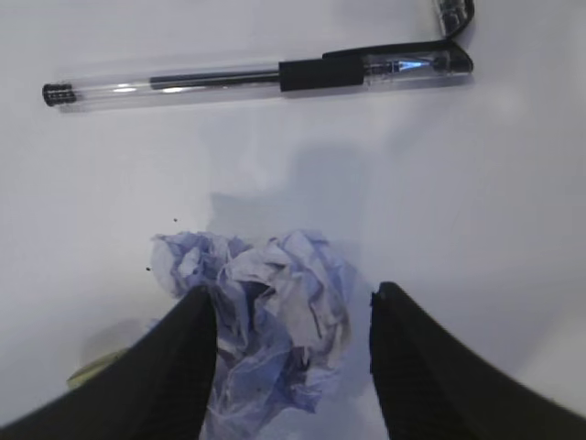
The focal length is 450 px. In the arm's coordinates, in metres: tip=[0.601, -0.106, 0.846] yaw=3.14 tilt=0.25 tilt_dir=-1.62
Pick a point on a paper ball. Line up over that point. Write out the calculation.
Paper ball: pixel (265, 321)
Spot straight below the gripper: (291, 297)
Gap right in the picture ≈ -0.007 m
Gap up in the picture ≈ -0.014 m
Picture right, in the arm's axes = (cos(yaw), sin(yaw)) = (cos(3.14), sin(3.14)) = (-1.000, 0.002)
Picture up, in the arm's axes = (-sin(yaw), cos(yaw)) = (-0.002, -1.000)
Move = gap right × picture right + gap up × picture up = -0.007 × (-1.000, 0.002) + (-0.014) × (-0.002, -1.000) = (0.007, 0.014) m
Target = tip + move = (0.601, -0.106) + (0.007, 0.014) = (0.608, -0.092) m
Length of the move = √(0.007² + 0.014²) = 0.016 m
Lined up already (within 0.02 m)? 0.016 < 0.02, so yes
